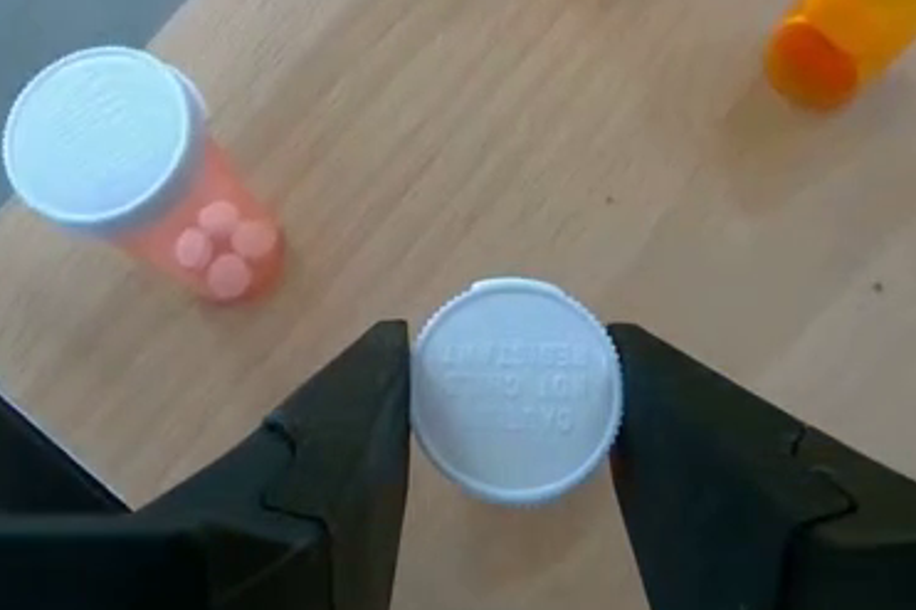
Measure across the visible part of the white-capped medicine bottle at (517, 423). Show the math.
Real size ≈ 2.6 cm
Opposite edges: (517, 277), (517, 505)
Size in pixels = 505 - 277 = 228 px
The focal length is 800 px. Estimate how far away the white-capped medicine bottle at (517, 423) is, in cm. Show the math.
Depth = focal length · real size / size in pixels = 800 · 2.6 / 228 = 9.1 cm
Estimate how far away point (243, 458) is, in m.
0.068
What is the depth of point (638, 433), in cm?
9.0
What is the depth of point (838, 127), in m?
0.161
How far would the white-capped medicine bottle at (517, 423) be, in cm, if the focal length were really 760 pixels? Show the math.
Depth = focal length · real size / size in pixels = 760 · 2.6 / 228 = 8.7 cm
